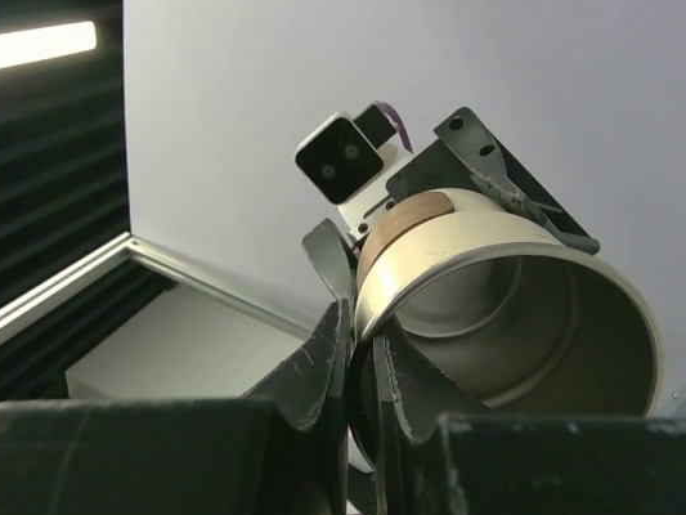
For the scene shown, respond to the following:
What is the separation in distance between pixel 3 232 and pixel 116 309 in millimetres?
1162

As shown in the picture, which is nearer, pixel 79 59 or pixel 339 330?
pixel 339 330

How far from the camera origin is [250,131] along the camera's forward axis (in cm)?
74.5

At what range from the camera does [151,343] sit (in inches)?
122.90

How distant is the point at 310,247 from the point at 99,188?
255.2cm

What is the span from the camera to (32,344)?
276.0 centimetres

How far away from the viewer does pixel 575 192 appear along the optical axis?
0.59 meters

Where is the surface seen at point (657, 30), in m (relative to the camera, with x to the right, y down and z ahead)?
(0.311, -0.225, 0.480)

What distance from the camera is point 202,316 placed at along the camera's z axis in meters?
3.30

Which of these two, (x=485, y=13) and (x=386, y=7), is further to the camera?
(x=386, y=7)

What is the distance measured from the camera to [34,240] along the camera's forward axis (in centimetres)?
230.5

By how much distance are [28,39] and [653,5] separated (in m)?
2.05

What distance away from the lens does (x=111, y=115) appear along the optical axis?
8.005 ft

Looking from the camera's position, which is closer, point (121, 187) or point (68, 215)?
point (68, 215)

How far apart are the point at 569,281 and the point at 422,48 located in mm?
490

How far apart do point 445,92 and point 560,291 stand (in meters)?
0.48

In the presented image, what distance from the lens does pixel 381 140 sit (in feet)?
0.98

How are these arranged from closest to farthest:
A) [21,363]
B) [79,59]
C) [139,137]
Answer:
[139,137] → [79,59] → [21,363]

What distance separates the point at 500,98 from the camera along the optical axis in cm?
57.5

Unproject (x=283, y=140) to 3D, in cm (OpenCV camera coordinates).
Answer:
(-8.4, -16.7, 72.9)

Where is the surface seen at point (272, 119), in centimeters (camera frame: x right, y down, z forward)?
(-10.0, -19.6, 72.0)

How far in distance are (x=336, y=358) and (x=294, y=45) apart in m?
0.63

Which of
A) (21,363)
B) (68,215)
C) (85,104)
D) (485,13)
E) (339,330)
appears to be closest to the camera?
(339,330)
